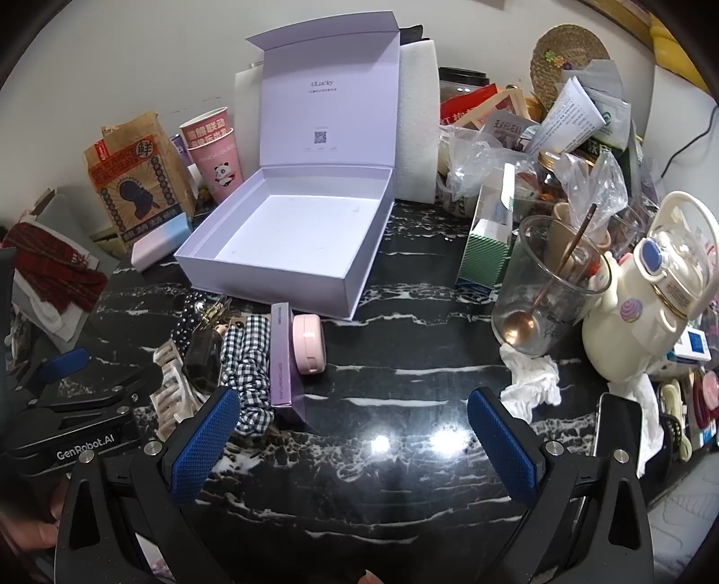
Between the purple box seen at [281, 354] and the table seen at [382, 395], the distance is 3.6 in.
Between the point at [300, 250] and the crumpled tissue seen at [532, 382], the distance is 11.7 in.
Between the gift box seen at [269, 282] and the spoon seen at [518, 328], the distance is 9.2 in.
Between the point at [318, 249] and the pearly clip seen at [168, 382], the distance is 9.1 in.
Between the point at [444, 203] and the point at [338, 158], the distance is 6.6 in.
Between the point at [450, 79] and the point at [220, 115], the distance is 16.3 in.
